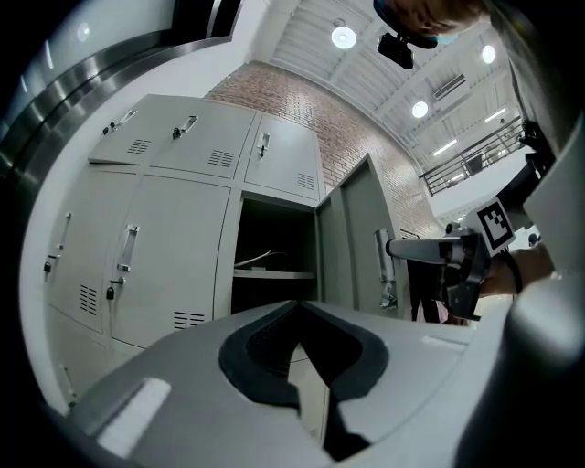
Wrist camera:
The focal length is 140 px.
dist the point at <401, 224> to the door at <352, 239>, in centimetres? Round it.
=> Roughly 187 cm
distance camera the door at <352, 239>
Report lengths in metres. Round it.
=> Roughly 0.31 m
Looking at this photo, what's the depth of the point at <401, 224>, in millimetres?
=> Roughly 1612 mm
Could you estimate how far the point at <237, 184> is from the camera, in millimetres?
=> Roughly 364 mm
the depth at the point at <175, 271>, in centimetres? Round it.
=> Roughly 24 cm
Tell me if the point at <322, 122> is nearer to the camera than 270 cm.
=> Yes
